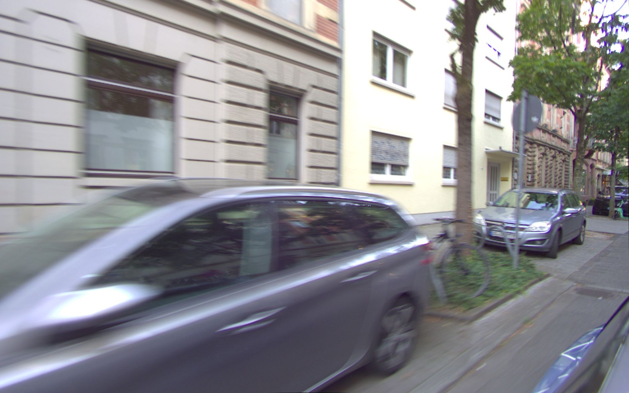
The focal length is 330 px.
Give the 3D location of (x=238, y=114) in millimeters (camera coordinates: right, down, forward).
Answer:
(-1424, -1495, 6438)

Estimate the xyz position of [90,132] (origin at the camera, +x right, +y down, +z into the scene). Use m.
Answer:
(-3.56, -0.93, 5.27)

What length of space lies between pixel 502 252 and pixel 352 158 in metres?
4.17

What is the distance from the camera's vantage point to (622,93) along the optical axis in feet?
33.9

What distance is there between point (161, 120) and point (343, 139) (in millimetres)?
4485

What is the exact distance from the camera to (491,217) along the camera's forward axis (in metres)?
7.56

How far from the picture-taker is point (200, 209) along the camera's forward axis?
1.64 m

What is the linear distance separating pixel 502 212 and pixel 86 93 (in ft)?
28.3

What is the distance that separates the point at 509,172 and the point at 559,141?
9.19 metres

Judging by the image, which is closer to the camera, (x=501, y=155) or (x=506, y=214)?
(x=506, y=214)

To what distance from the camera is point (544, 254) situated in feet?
23.6

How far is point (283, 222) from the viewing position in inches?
133

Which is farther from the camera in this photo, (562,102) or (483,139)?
(483,139)

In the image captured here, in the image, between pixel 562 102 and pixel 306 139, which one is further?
pixel 562 102

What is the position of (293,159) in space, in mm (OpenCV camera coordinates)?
(-407, -767, 7913)

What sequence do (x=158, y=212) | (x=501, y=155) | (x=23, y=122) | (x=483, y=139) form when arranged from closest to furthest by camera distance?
(x=158, y=212) → (x=23, y=122) → (x=483, y=139) → (x=501, y=155)

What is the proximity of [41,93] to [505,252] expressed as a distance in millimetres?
8891

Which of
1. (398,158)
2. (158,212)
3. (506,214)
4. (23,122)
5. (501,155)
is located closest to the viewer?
(158,212)

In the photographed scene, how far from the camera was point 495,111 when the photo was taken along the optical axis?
50.9 feet

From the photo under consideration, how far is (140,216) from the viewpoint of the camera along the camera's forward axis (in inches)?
61.7

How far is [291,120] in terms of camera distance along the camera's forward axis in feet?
25.0

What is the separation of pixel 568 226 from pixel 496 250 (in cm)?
165

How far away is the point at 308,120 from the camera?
25.2 ft
